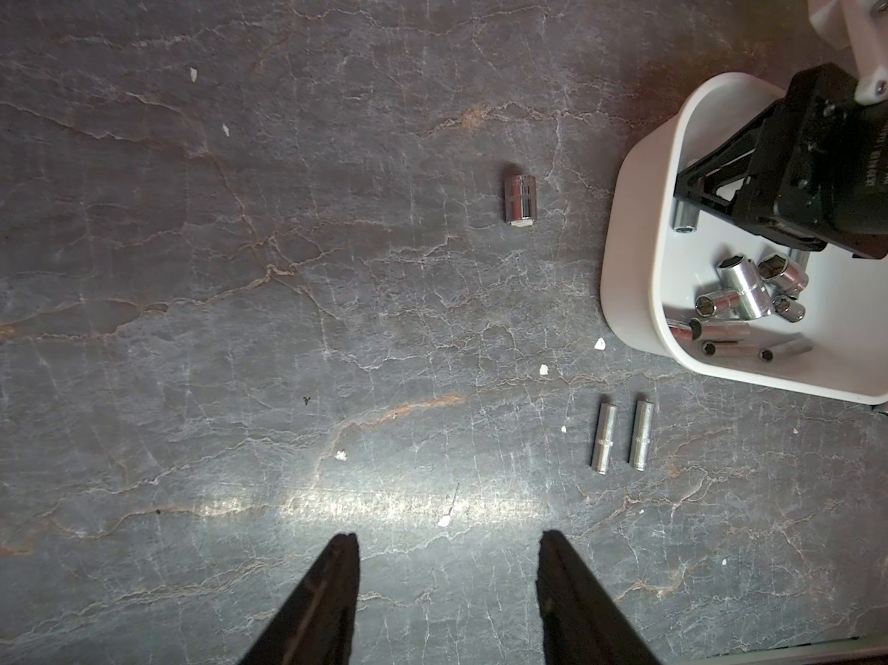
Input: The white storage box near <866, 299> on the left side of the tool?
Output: no
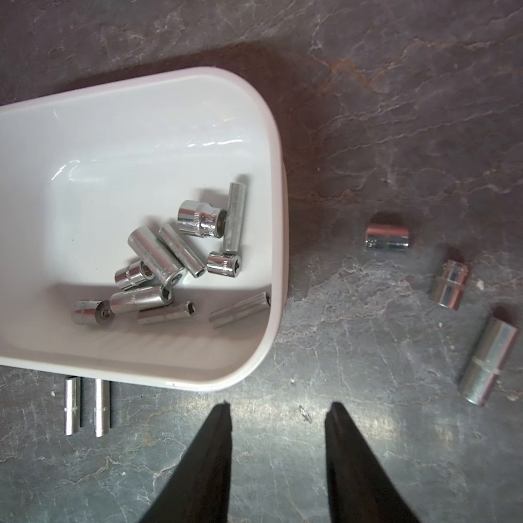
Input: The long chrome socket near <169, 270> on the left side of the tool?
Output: yes
